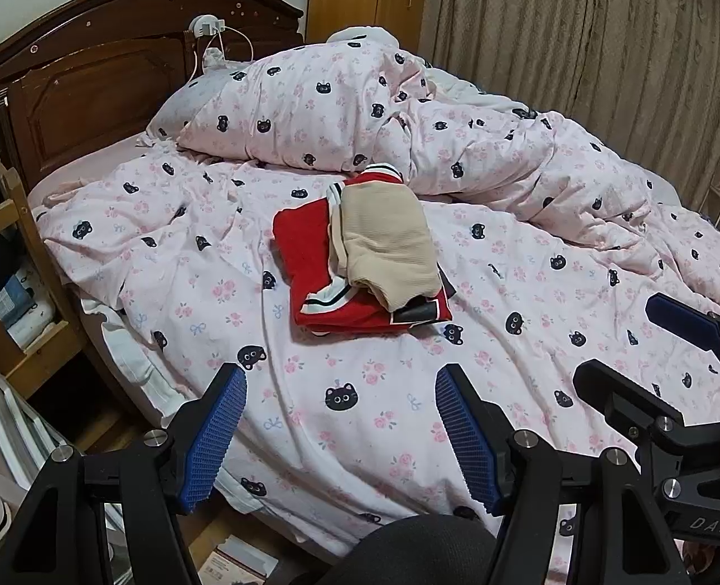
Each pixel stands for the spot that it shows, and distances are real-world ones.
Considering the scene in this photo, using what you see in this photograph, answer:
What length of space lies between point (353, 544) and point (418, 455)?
0.16m

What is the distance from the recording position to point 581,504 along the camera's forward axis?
6.9 centimetres

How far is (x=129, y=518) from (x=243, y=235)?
0.47 metres

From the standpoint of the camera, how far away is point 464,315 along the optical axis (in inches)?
17.42

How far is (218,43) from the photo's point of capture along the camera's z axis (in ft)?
3.26

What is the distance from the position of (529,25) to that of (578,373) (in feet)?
7.50

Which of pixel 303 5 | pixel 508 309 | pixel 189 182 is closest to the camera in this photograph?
pixel 508 309

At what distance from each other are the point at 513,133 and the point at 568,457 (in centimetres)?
69.8

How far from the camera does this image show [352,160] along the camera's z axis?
67.0 centimetres

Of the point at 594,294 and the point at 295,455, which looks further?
the point at 594,294

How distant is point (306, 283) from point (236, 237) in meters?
0.17

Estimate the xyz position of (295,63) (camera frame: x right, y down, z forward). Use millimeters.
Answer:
(-134, -504, 624)

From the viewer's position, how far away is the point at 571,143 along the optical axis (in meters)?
0.57

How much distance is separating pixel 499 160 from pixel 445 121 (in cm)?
15.0

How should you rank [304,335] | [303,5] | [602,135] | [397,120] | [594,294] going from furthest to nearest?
[602,135] → [303,5] → [397,120] → [594,294] → [304,335]

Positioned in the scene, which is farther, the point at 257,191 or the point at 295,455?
the point at 257,191

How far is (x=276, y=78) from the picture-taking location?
614 mm

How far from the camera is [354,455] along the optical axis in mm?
305

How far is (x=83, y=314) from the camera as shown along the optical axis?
16.96 inches

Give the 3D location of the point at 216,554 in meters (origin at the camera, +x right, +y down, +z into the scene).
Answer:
(-0.277, 0.537, 0.497)

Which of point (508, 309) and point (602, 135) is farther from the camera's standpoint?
point (602, 135)

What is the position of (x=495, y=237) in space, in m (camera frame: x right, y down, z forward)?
(0.252, -0.099, 0.593)

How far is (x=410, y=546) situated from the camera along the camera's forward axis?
236mm
